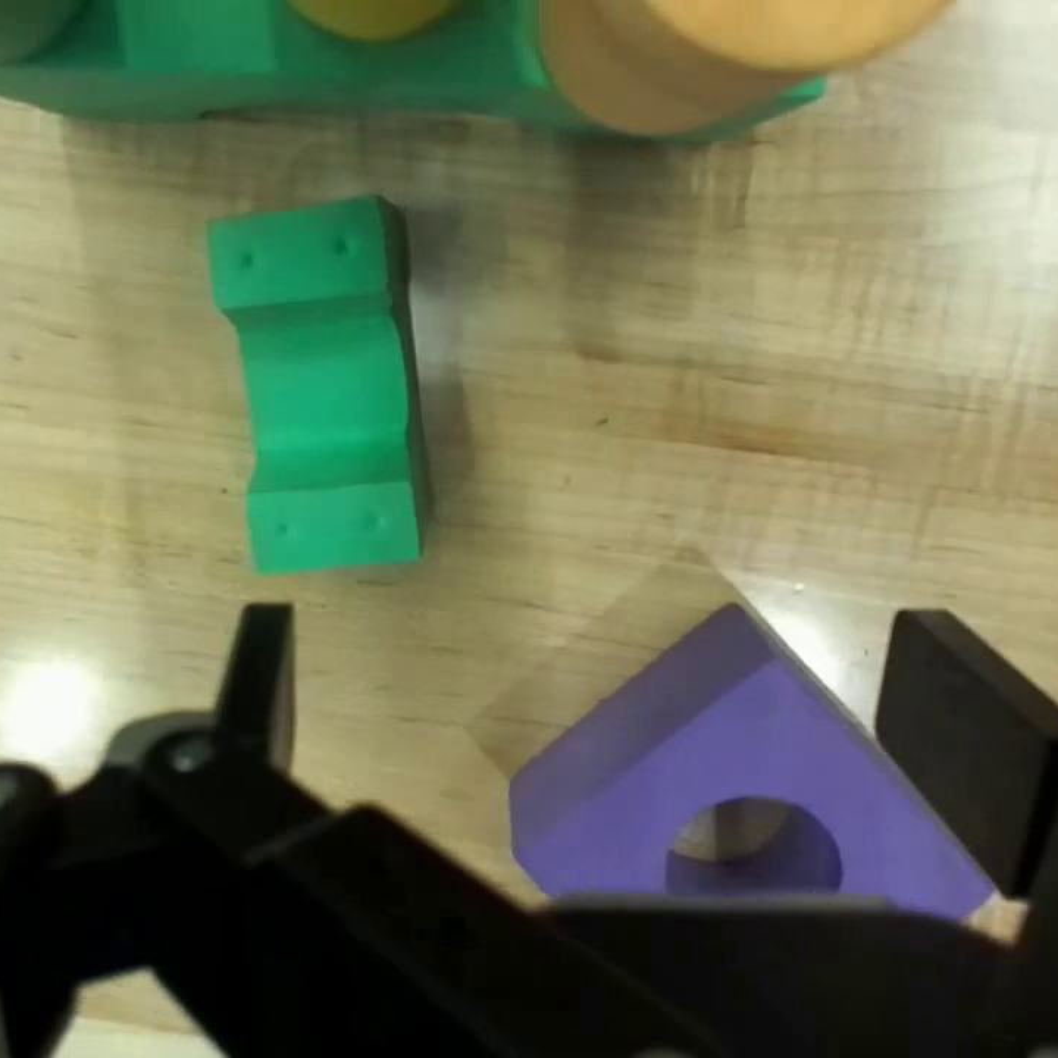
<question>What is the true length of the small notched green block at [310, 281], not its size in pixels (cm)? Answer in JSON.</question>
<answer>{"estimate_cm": 7.5}</answer>
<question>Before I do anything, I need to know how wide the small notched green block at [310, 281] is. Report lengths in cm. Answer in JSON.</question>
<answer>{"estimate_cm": 3.8}</answer>
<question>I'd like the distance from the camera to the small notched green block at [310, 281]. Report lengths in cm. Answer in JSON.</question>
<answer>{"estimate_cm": 22.2}</answer>
